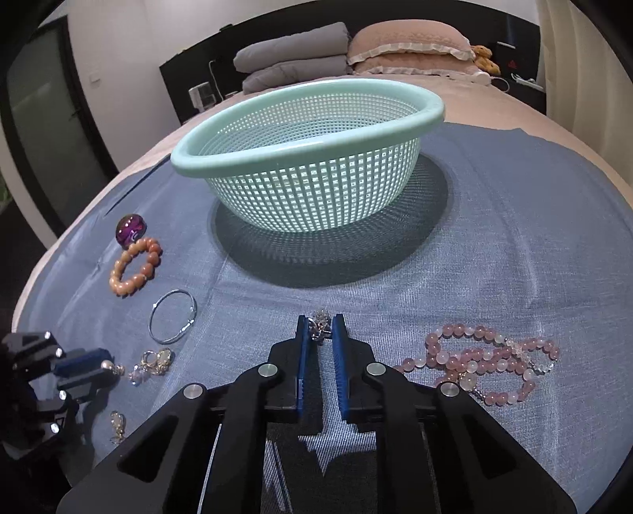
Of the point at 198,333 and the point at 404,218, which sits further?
the point at 404,218

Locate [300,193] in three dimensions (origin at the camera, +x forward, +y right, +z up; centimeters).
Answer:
(11.6, -0.7, 3.5)

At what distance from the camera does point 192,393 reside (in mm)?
60

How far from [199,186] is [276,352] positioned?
23.9 cm

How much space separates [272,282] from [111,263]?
0.209 metres

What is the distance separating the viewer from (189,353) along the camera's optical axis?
0.117 m

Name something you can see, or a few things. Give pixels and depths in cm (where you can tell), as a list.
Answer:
- pink bead necklace [491,366]
- mint-green basket [309,158]: 9.1 cm

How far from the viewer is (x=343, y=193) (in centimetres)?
12.1

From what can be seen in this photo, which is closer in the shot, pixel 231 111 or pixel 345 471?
pixel 345 471

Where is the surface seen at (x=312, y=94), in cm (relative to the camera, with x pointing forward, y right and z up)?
(21.1, -0.3, 17.8)

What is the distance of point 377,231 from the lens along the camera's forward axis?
15.0 centimetres

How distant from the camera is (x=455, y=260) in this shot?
12.3 centimetres

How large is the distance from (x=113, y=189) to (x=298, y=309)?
2.108 ft

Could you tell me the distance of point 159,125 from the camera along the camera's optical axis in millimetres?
1480

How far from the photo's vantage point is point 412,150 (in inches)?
4.63

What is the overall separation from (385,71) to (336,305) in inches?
48.87

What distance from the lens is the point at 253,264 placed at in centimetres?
15.2

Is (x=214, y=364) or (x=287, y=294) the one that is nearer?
(x=214, y=364)
